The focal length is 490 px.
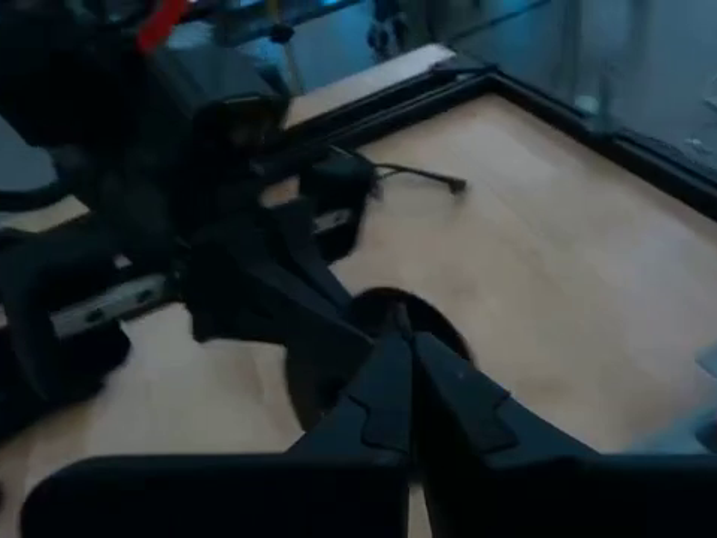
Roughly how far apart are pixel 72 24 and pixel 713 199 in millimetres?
403

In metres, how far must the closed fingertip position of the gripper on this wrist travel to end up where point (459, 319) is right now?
0.241

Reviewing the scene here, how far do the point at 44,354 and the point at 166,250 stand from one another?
5.9 cm

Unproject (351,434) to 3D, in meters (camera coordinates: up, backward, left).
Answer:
(-0.021, -0.062, 0.001)

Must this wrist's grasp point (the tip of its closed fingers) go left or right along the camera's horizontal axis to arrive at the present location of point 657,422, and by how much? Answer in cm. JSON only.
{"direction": "right", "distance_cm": 15.1}

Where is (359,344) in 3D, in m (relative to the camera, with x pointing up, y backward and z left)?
(-0.029, -0.188, 0.000)

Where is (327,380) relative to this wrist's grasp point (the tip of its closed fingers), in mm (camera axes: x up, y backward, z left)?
(-26, -87, 24)

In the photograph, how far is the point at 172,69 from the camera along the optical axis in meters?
0.193

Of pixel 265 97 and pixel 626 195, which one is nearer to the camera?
pixel 265 97

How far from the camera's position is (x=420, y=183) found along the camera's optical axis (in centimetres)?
46.5

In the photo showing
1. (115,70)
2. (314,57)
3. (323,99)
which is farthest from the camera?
(314,57)

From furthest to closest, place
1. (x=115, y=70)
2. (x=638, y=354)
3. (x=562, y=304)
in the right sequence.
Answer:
(x=562, y=304) → (x=638, y=354) → (x=115, y=70)

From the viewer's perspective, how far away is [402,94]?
0.570 meters

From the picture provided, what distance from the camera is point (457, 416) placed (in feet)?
0.222

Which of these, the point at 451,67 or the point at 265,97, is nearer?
the point at 265,97

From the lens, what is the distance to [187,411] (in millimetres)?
341

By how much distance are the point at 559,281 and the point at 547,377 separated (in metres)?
0.080

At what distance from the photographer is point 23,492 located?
32.6 centimetres

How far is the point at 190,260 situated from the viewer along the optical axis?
0.197m

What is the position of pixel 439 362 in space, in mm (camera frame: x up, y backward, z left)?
(-17, -88, -15)

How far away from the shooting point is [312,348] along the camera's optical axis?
0.199m

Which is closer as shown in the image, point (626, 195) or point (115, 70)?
point (115, 70)

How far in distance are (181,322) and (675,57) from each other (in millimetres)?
2437

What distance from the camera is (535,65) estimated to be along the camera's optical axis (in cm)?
231.2

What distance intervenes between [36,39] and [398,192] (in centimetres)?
32.2

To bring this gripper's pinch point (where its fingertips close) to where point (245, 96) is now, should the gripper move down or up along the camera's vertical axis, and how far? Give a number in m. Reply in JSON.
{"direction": "up", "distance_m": 0.089}

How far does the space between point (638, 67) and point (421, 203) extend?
2.158m
